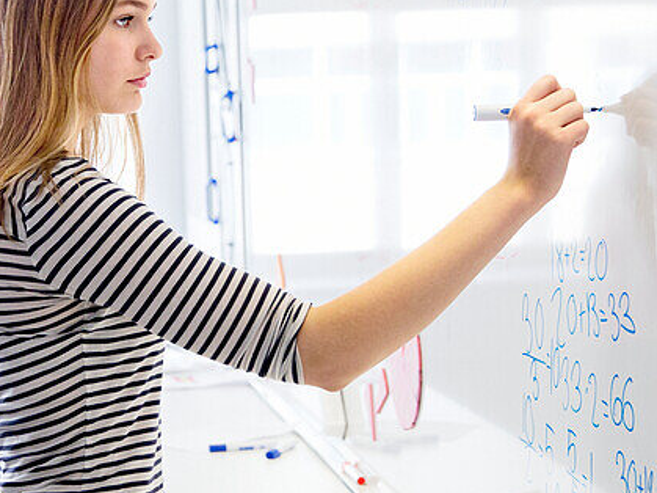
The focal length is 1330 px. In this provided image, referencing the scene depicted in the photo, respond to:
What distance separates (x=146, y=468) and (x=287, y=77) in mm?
1556

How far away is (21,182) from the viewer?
1165 mm

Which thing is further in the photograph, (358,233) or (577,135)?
(358,233)

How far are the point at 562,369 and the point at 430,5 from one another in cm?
60

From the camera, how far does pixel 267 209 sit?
9.93ft

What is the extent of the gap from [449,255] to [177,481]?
1404 mm

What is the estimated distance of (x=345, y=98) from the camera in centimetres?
226

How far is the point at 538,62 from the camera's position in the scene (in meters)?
1.43

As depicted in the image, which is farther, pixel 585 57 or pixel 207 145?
pixel 207 145

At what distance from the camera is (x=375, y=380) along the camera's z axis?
2206 millimetres

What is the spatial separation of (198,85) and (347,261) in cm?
194

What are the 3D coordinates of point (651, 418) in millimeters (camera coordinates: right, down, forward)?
(285, 153, 1207)

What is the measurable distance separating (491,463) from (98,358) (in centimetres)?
63

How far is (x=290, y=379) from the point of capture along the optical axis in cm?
115

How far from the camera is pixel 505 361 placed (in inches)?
62.5

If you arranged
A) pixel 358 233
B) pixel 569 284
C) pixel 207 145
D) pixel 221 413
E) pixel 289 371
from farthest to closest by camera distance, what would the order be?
1. pixel 207 145
2. pixel 221 413
3. pixel 358 233
4. pixel 569 284
5. pixel 289 371

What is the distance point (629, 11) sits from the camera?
4.03 ft

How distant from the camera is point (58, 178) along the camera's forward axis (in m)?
1.16

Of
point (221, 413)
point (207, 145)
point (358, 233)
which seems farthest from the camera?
point (207, 145)

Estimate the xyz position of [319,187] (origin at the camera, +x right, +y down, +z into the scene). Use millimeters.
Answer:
(-19, -109, 2495)

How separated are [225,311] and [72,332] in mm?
157

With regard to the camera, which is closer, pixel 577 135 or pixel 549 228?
pixel 577 135

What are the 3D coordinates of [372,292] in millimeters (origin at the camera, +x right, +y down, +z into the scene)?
(36, 39, 1118)
